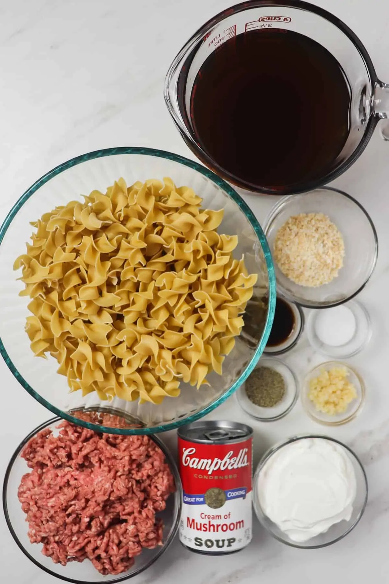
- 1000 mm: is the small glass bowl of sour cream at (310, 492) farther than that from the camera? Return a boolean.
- False
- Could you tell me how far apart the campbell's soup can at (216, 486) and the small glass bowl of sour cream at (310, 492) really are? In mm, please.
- 84 mm.
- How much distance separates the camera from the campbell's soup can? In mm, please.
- 614 mm.
